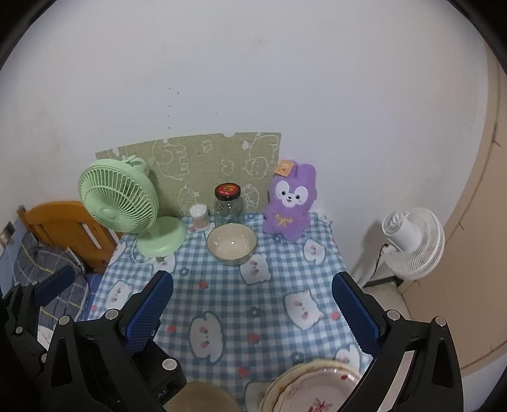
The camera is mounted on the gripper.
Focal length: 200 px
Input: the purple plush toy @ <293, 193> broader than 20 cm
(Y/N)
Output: N.
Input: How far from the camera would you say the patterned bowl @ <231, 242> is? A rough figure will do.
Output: Around 52 cm.
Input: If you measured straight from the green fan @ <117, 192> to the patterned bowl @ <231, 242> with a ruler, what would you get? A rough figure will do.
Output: Around 32 cm.
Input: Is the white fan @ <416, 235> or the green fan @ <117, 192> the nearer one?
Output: The green fan.
